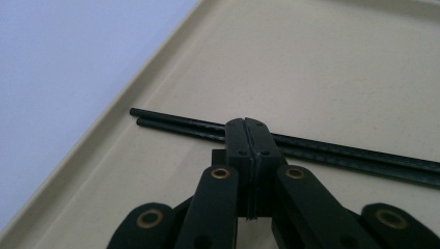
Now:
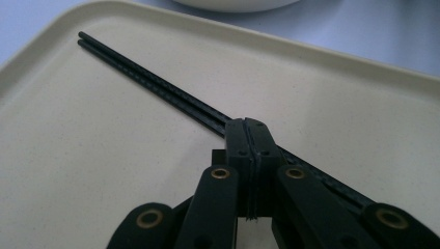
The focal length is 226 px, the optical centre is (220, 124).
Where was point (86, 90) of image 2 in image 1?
[247, 47]
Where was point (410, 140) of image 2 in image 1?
out of view
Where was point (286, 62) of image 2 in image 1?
out of view
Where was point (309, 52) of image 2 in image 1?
out of view
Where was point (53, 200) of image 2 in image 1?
hidden
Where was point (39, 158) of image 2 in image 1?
[216, 103]
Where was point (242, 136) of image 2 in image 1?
on the gripper
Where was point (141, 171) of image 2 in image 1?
[318, 122]
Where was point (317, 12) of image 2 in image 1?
out of view
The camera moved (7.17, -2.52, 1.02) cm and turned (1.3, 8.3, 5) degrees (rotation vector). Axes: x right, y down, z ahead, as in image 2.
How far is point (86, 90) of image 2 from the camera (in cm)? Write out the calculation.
Match in image 1: (247, 47)
Lens distortion: small
With the camera's turn undone = (247, 47) rotated by (-1.3, -8.3, -5) degrees = (208, 52)
Shift in x = 208 - 86 = 122 px
Pixels from centre = 208 - 220 = -12 px
Depth = (focal length * move right - pixels from centre * move ahead) / shift = (226 * 7.17 - (-12) * 1.02) / 122 = (1620.42 - (-12.24)) / 122 = 1632.66 / 122 = 13.4 cm
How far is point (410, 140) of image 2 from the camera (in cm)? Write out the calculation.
Match in image 1: out of view, so can't triangulate
Depth ~ 11.3 cm
